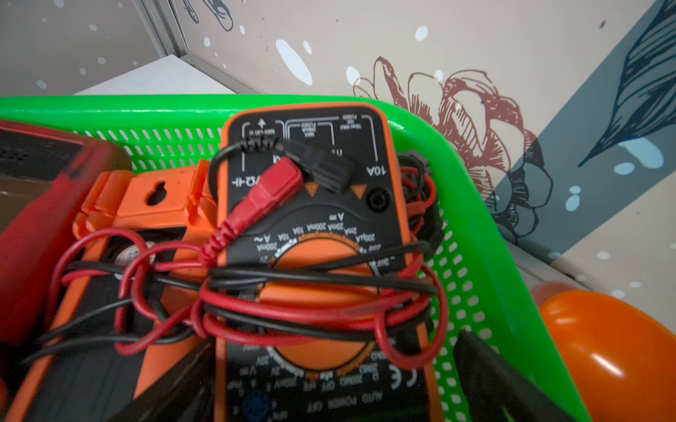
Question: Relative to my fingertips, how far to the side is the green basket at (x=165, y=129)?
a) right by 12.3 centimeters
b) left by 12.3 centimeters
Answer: b

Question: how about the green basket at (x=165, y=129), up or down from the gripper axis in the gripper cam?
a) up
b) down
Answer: a

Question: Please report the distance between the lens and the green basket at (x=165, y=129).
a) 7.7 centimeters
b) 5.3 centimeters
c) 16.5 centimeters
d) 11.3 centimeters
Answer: c

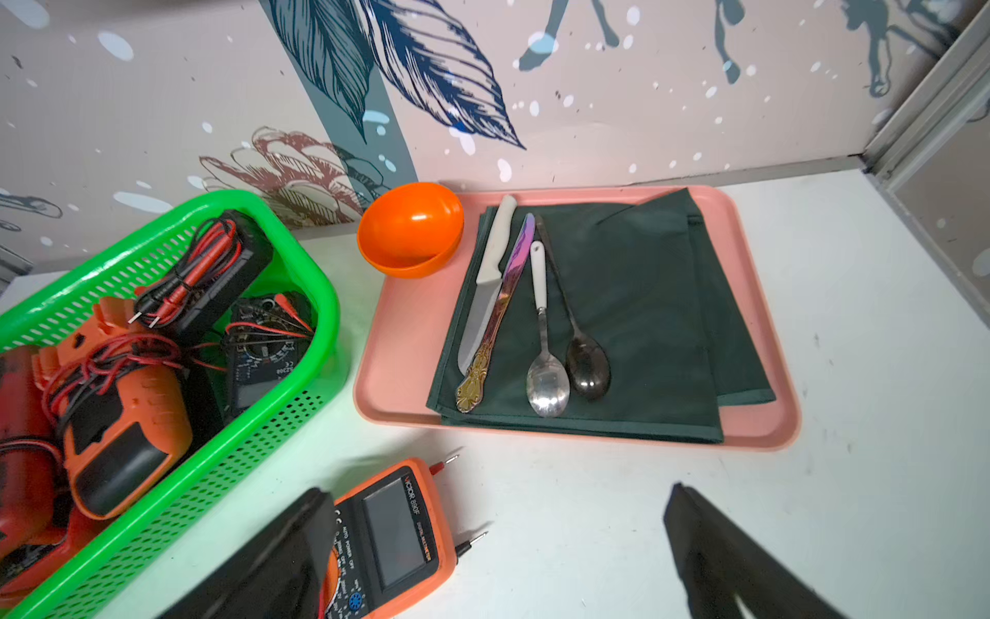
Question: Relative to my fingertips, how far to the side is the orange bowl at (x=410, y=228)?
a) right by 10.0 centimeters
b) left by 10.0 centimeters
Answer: b

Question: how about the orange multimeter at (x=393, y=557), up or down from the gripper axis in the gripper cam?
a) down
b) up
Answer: a

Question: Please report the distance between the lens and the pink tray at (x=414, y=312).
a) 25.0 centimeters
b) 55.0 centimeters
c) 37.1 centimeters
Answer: c

